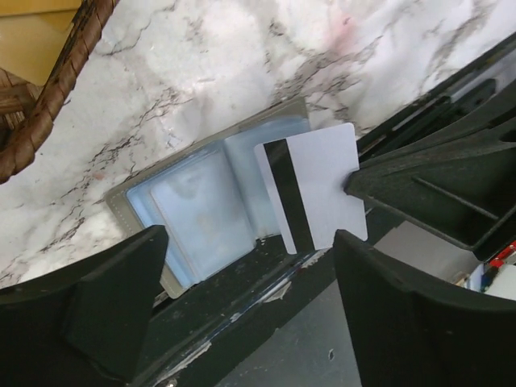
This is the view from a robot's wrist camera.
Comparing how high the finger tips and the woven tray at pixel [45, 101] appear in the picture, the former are lower.
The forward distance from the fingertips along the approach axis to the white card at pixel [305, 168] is 46 millimeters.
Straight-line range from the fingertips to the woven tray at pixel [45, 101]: 94 millimeters.
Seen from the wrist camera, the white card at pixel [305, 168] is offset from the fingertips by 32 millimeters to the right.
